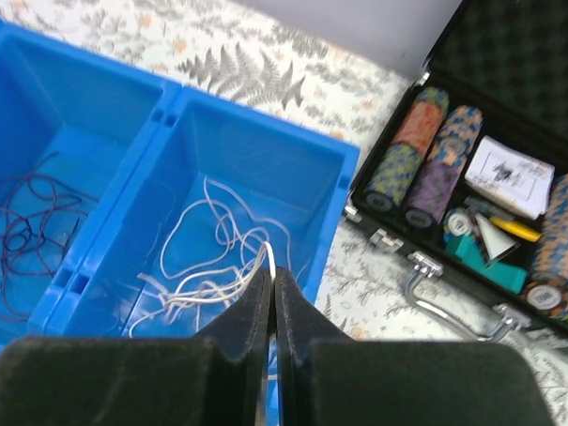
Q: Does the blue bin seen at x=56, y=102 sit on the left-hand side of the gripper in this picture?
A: yes
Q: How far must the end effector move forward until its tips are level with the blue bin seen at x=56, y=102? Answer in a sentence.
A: The approach-axis offset between the TCP and the blue bin seen at x=56, y=102 is 237 millimeters.
